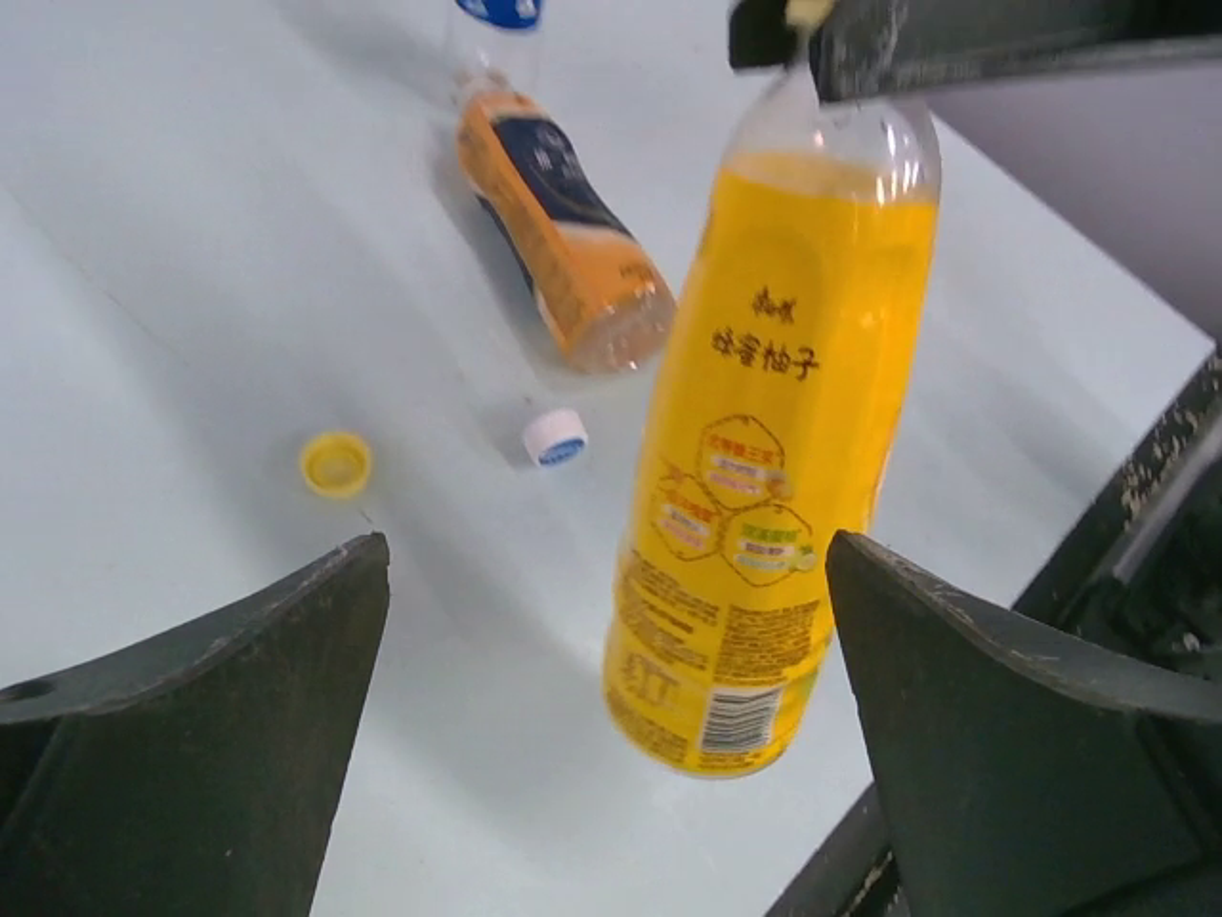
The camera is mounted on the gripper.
**Question:** If a robot cleared objects in order of distance from the camera, farthest first, would the yellow bottle at (783,377) be cleared before the white cap at (554,438)?
A. yes
B. no
**Answer:** B

**Question:** Using pixel coordinates with the origin at the top-left corner, does the white cap at (554,438) have a larger x value than the yellow cap at (337,459)?
A. yes
B. no
**Answer:** A

**Question:** Which side of the image, right or left, is farther from the yellow cap at (337,459)?
A. left
B. right
**Answer:** B

**Question:** Would nudging the yellow bottle at (783,377) rightward in the camera's view give it more room from the white cap at (554,438)?
A. no
B. yes
**Answer:** B

**Question:** In a depth visualization where nearer surfaces are drawn brighter, which would appear brighter, the yellow bottle at (783,377) or the yellow cap at (337,459)?
A. the yellow bottle
B. the yellow cap
**Answer:** A

